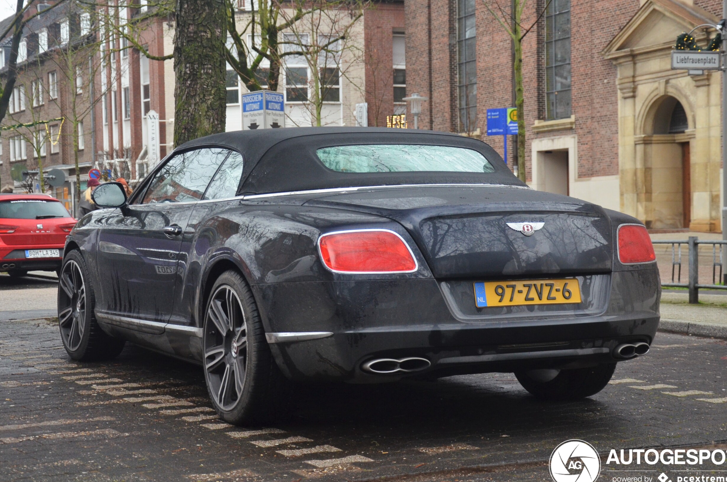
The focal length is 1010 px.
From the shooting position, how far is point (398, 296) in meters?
4.24

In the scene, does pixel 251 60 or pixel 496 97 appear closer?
pixel 496 97

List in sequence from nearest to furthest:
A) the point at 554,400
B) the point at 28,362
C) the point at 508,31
the point at 554,400
the point at 28,362
the point at 508,31

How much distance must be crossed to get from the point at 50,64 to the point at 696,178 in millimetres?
44004

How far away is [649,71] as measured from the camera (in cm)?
2804

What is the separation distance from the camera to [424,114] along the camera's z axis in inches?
1527

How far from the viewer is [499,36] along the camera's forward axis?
34429 mm

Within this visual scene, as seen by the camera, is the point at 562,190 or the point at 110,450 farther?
the point at 562,190

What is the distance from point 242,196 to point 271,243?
0.78 meters

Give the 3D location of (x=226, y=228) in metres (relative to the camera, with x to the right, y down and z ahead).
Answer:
(-0.68, -0.06, 5.01)

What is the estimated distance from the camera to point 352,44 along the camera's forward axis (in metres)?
41.8

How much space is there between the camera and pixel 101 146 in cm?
5577

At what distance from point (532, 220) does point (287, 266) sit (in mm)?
1114

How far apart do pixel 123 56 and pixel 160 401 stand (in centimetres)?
5012

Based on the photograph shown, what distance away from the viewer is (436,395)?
229 inches

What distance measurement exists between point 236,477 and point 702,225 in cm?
2398

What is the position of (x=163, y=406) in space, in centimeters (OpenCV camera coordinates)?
(-110, 91, 553)

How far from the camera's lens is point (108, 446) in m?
4.52

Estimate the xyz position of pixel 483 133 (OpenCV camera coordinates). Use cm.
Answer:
(418, -371, 3498)

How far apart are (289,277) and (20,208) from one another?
15.2 metres

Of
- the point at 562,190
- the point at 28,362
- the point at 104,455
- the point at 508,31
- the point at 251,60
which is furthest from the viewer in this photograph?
the point at 251,60

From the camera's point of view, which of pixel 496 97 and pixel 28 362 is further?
pixel 496 97

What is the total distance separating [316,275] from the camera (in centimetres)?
430
